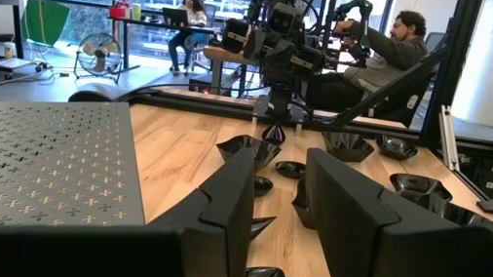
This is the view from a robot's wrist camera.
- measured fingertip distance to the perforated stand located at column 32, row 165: 19.4 centimetres
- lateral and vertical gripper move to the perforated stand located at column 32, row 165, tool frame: left: 16.3 centimetres, down: 5.4 centimetres
